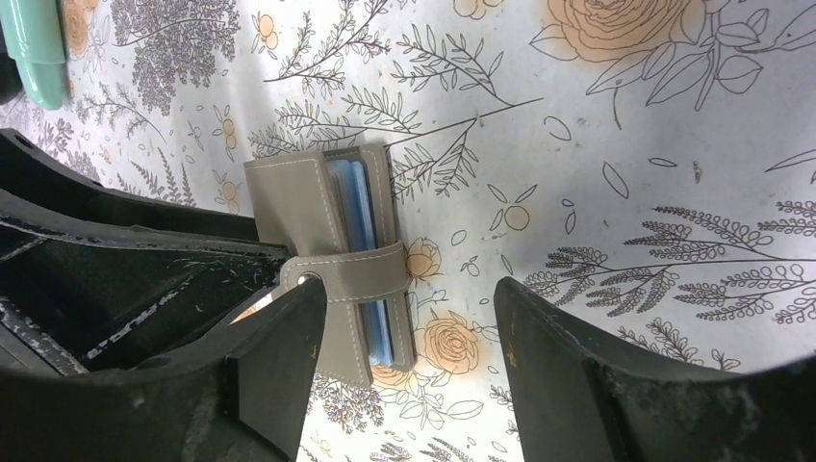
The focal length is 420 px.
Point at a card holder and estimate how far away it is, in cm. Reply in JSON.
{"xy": [298, 221], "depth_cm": 18.2}
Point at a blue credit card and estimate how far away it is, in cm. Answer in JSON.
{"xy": [346, 172], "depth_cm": 17.7}
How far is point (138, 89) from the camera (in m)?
0.274
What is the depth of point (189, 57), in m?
0.236
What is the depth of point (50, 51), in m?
0.306
